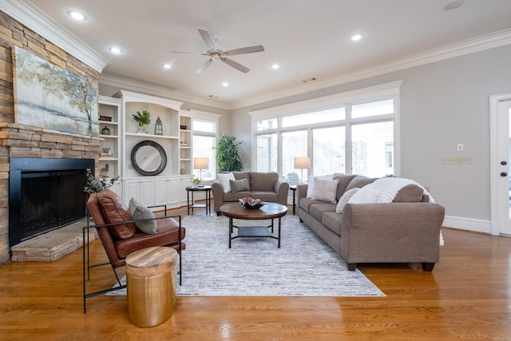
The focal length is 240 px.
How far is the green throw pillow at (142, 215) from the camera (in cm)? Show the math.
Edges: (132, 197), (150, 234)
Real span ≈ 37.5 cm
Span in pixels = sqrt((150 - 132)^2 + (234 - 197)^2) = 41 px
Depth = focal length * real span / span in pixels = 240 * 37.5 / 41 = 219.5 cm
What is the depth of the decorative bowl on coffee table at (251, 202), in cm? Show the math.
Edges: (239, 201), (263, 203)
Real span ≈ 36.0 cm
Span in pixels = sqrt((263 - 239)^2 + (203 - 201)^2) = 24 px
Depth = focal length * real span / span in pixels = 240 * 36.0 / 24 = 360.0 cm
